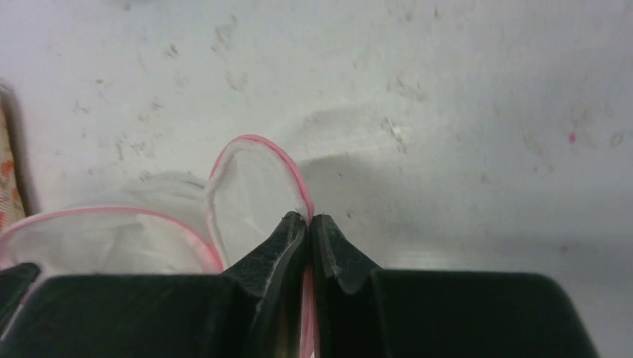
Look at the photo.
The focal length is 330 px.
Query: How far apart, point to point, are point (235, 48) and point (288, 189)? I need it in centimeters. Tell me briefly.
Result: Measured in 3D, the distance from point (235, 48) to point (288, 189) is 14.7cm.
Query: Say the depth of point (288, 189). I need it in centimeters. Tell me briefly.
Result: Measured from the camera, point (288, 189) is 25.1cm away.
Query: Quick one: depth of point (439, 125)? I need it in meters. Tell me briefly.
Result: Point (439, 125) has a depth from the camera of 0.223m.
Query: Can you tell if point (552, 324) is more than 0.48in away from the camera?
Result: Yes
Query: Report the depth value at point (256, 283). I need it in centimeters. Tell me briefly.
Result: Point (256, 283) is at a depth of 7.1cm.
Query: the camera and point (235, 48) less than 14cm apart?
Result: No
